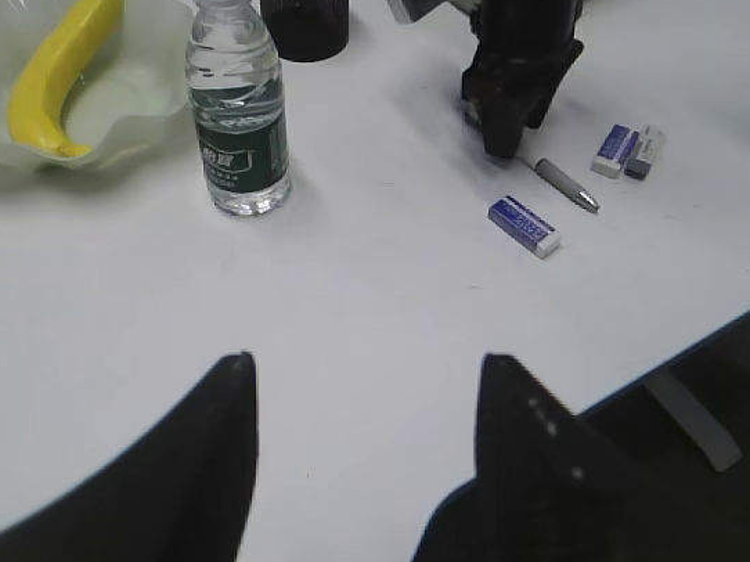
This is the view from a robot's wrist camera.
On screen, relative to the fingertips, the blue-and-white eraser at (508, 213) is higher.
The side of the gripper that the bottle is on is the left.
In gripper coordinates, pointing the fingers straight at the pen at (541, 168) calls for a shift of 0.137 meters right and 0.070 meters down.
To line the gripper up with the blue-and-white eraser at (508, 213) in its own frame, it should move 0.104 meters right and 0.088 meters down.
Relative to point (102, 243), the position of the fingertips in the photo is lower.
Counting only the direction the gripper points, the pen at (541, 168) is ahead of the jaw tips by 0.388 meters.
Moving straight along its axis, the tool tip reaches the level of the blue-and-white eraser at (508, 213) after 0.339 meters.
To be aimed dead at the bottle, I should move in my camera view up.
